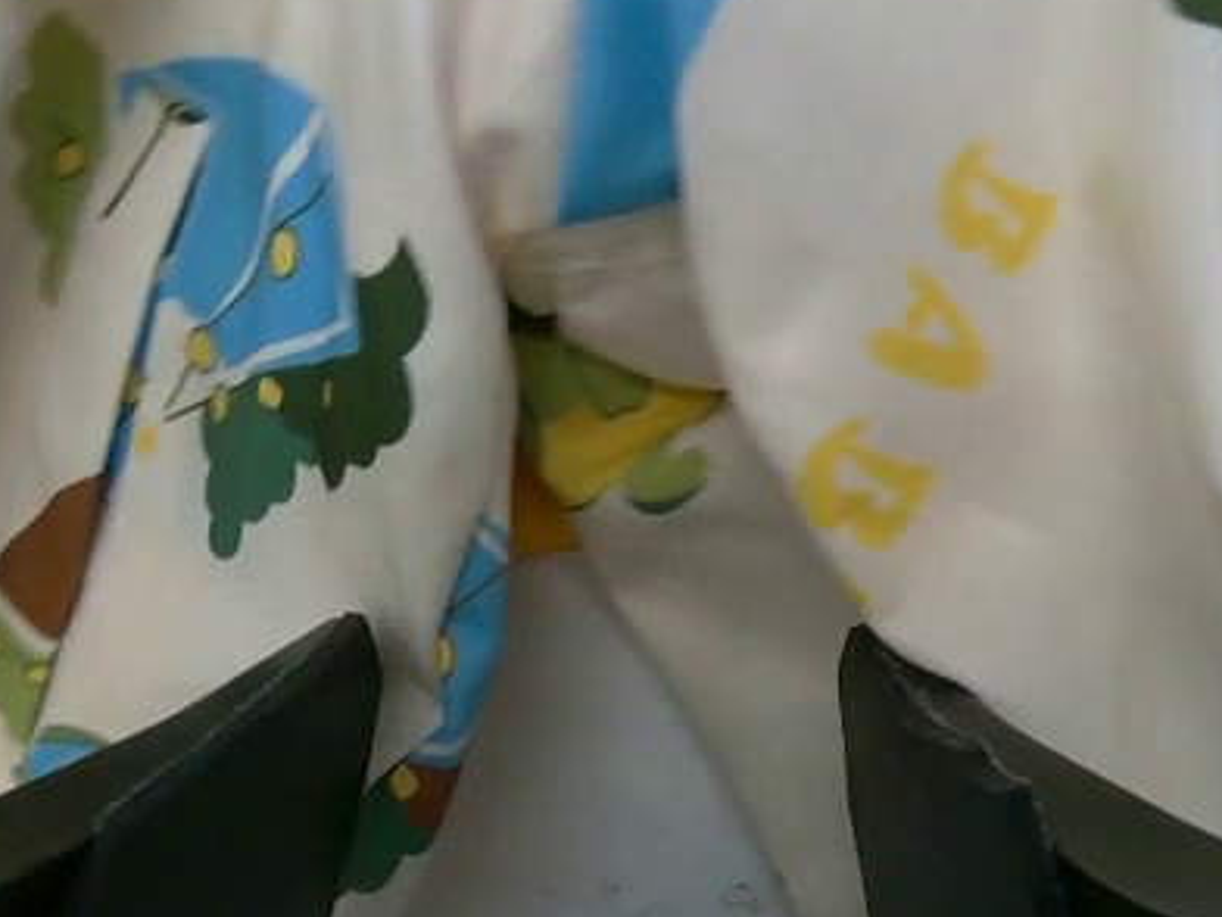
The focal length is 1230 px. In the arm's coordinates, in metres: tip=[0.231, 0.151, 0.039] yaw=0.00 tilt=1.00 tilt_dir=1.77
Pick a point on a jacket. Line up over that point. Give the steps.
Jacket: at (1061, 382)
Going straight down, the gripper lands at: (636, 654)
Error right in the picture ≈ 0.053 m
Error up in the picture ≈ 0.028 m
Picture right, in the arm's axes = (cos(yaw), sin(yaw)) = (cos(0.00), sin(0.00)) = (1.000, 0.000)
Picture up, in the arm's axes = (-sin(yaw), cos(yaw)) = (0.000, 1.000)
Move = error right × picture right + error up × picture up = 0.053 × (1.000, 0.000) + 0.028 × (0.000, 1.000) = (0.053, 0.028) m
New position = tip + move = (0.231, 0.151) + (0.053, 0.028) = (0.284, 0.179) m
Length of the move = √(0.053² + 0.028²) = 0.060 m
Lined up to begin with (within 0.02 m)? 0.060 ≥ 0.02, so no
